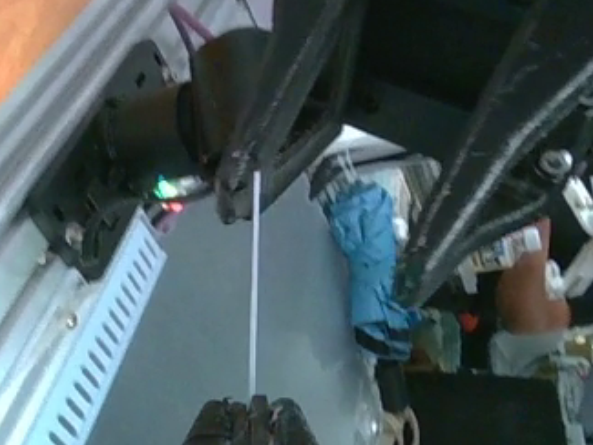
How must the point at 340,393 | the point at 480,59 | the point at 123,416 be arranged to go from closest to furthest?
the point at 480,59, the point at 123,416, the point at 340,393

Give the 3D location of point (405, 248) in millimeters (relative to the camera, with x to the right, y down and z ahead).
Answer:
(20, 5, 132)

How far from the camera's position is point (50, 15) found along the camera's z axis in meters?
0.439

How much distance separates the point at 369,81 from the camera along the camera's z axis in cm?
19.9

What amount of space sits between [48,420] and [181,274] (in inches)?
6.77

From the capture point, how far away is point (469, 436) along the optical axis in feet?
4.700

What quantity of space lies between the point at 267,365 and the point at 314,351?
0.114m

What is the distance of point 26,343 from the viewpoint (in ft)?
1.230

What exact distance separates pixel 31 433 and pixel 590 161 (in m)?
0.303

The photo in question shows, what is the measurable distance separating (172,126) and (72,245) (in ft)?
0.303

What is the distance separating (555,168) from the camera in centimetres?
17.3

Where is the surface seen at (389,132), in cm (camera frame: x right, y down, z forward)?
(2.6, -2.6, 20.6)

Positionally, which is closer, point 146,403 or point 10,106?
point 10,106

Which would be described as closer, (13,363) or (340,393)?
(13,363)

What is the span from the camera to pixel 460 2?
0.172 meters

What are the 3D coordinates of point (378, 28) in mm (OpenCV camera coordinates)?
(22, -52, 192)

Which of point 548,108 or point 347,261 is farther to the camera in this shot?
point 347,261

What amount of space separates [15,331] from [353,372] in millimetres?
520

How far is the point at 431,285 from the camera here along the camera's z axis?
14.0 cm

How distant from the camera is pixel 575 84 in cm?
14.1

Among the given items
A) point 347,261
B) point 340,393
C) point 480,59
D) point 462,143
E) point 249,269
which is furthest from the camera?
point 347,261

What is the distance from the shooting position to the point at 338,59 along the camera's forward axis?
7.25 inches

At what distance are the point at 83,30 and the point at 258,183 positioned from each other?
37.0cm
